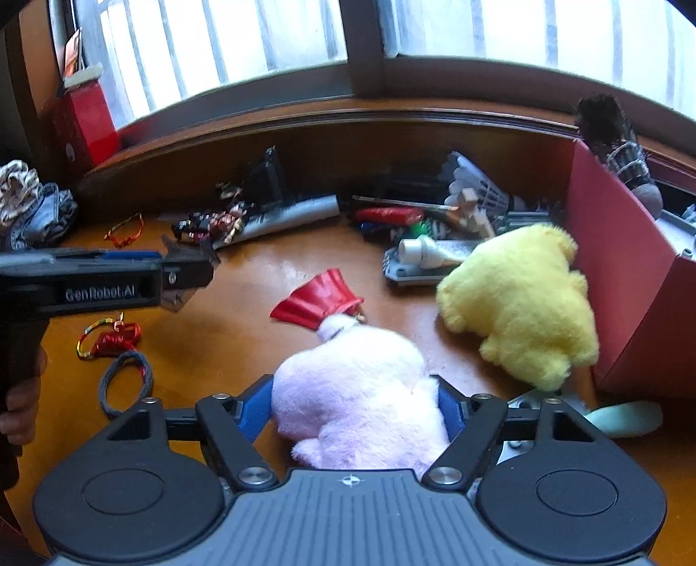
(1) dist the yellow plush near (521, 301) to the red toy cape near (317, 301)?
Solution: About 12.7 cm
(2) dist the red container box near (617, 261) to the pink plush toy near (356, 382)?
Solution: About 15.4 cm
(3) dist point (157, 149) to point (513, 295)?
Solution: About 46.8 cm
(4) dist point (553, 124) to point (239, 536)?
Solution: About 33.0 cm
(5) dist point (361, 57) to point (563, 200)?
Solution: About 27.4 cm
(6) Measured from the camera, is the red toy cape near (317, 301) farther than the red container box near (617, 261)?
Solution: Yes
